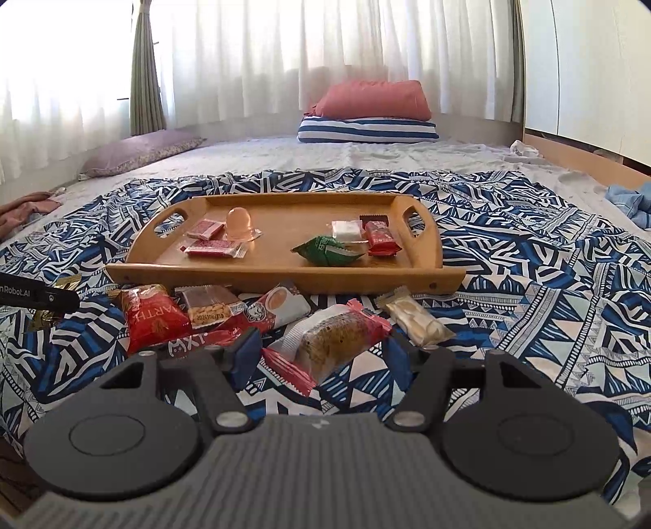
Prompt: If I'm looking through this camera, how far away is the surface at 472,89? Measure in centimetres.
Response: 143.0 centimetres

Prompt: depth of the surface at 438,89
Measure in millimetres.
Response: 1471 millimetres

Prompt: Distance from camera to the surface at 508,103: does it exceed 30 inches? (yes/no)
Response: yes

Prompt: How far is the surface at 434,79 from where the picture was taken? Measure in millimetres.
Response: 1449 millimetres

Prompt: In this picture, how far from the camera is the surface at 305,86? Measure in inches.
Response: 61.0 inches

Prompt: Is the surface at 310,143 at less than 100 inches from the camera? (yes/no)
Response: yes

